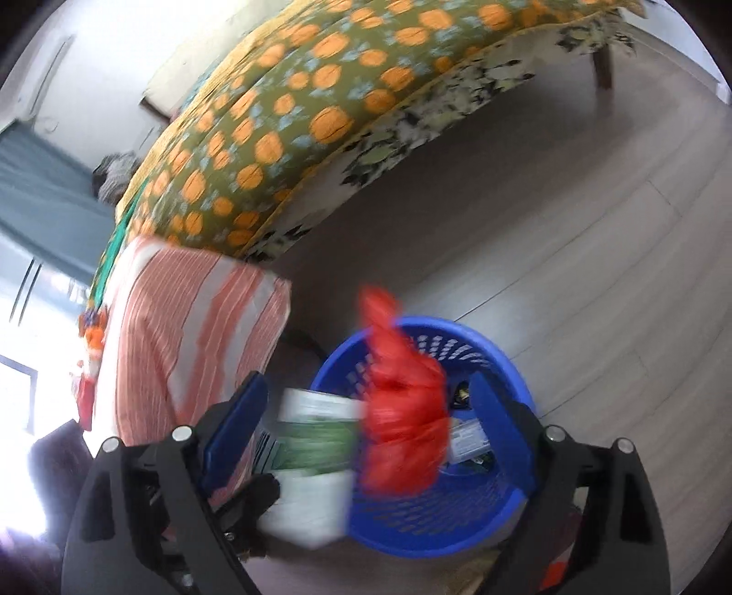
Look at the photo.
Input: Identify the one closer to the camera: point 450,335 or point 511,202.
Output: Point 450,335, it seems.
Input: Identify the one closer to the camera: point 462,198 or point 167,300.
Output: Point 167,300, it seems.
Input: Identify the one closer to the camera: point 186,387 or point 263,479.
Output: Point 263,479, it seems.
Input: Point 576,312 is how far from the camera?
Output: I'd say 389 mm.
